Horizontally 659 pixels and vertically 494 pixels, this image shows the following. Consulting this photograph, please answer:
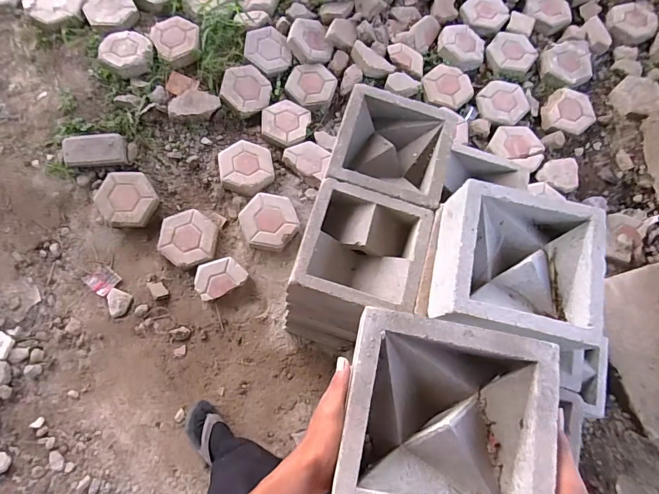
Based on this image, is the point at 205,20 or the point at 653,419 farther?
the point at 205,20

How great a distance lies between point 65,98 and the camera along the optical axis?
142.9 centimetres

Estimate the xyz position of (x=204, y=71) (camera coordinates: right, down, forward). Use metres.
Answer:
(-0.501, -0.699, 1.536)

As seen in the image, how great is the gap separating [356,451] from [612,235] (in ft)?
5.06

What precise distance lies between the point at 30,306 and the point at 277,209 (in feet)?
3.00

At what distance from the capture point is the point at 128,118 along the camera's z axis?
4.735 feet

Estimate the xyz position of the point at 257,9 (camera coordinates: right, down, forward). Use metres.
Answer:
(-0.312, -1.015, 1.670)

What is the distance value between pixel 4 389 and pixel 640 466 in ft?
6.57

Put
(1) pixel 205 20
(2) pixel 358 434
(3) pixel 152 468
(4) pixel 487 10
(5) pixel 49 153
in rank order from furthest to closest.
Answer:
(4) pixel 487 10
(1) pixel 205 20
(5) pixel 49 153
(3) pixel 152 468
(2) pixel 358 434

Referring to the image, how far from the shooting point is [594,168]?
65.35 inches

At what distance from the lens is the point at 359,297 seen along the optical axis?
62.7 cm

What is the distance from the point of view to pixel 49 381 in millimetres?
1223

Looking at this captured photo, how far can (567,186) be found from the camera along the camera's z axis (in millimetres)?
1609

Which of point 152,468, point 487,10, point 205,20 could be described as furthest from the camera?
point 487,10

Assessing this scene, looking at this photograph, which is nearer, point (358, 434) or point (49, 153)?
point (358, 434)

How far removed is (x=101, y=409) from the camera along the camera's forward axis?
48.36 inches

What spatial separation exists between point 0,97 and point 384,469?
6.109 feet

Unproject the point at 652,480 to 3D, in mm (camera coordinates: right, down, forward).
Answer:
(975, 712, 1303)

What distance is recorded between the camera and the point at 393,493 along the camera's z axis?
15.77 inches

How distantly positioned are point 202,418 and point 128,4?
1.67 metres

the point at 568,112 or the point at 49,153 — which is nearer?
the point at 49,153

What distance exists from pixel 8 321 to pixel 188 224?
2.207ft

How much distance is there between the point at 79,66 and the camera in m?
1.49
